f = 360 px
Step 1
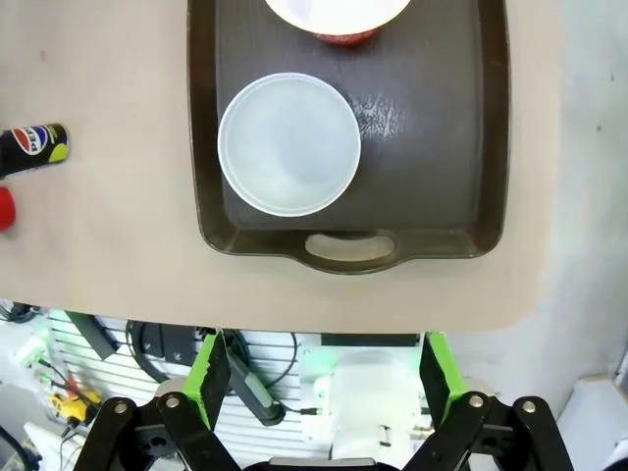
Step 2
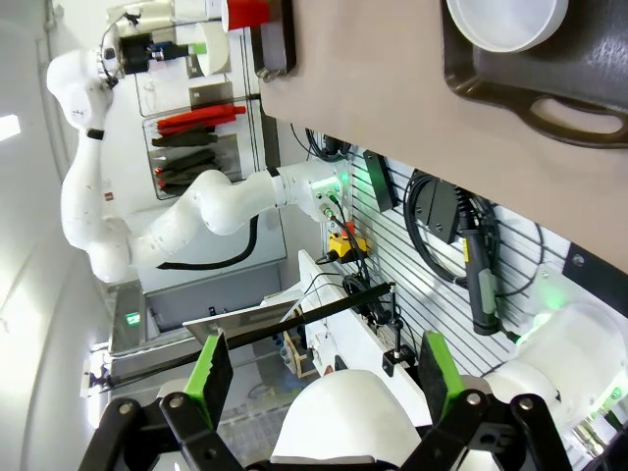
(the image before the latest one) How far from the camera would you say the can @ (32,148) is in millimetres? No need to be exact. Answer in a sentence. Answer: Relative to the camera, the can @ (32,148) sits at a depth of 278 millimeters.
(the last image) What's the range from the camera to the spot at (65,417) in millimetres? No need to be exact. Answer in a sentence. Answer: From where the picture was taken, the spot at (65,417) is about 2040 millimeters away.
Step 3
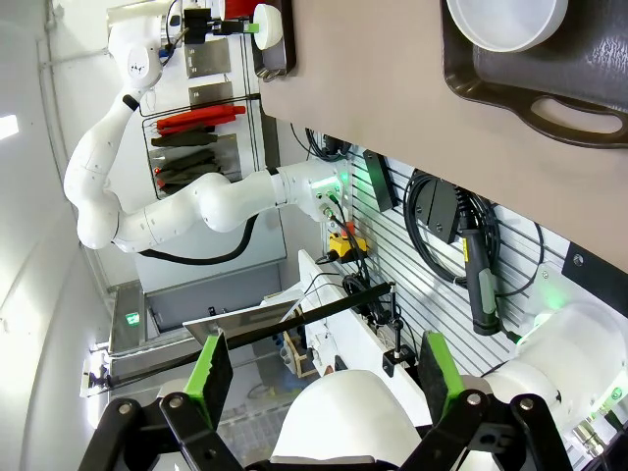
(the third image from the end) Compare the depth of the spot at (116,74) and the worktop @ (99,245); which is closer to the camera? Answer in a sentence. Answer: In the depth comparison of the spot at (116,74) and the worktop @ (99,245), the closer one is the spot at (116,74).
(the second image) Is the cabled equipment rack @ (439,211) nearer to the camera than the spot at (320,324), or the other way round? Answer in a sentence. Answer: Measured from the camera, the closer of the spot at (320,324) and the cabled equipment rack @ (439,211) is the cabled equipment rack @ (439,211).
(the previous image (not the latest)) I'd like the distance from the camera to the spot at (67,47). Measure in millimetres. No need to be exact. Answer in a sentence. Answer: Looking through the camera, the spot at (67,47) is about 3039 millimeters away.
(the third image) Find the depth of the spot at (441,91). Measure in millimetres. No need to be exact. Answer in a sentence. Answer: Along the camera's viewing axis, the spot at (441,91) is 360 millimeters out.
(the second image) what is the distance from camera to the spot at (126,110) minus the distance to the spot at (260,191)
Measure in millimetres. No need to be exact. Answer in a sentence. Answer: Along the viewing axis, the spot at (126,110) lies beyond the spot at (260,191) by 2656 millimeters.
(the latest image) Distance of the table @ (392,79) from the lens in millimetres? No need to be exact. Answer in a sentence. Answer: The range from the camera to the table @ (392,79) is 432 millimeters.
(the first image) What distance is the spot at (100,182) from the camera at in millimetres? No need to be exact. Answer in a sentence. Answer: Along the camera's viewing axis, the spot at (100,182) is 353 millimeters out.
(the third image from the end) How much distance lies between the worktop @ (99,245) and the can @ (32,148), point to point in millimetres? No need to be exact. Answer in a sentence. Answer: The segment joining the worktop @ (99,245) and the can @ (32,148) has a length of 148 millimeters.
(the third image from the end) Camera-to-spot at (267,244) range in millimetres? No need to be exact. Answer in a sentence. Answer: The spot at (267,244) has a depth from the camera of 340 millimeters.
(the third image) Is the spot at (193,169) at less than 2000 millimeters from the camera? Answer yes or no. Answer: No.
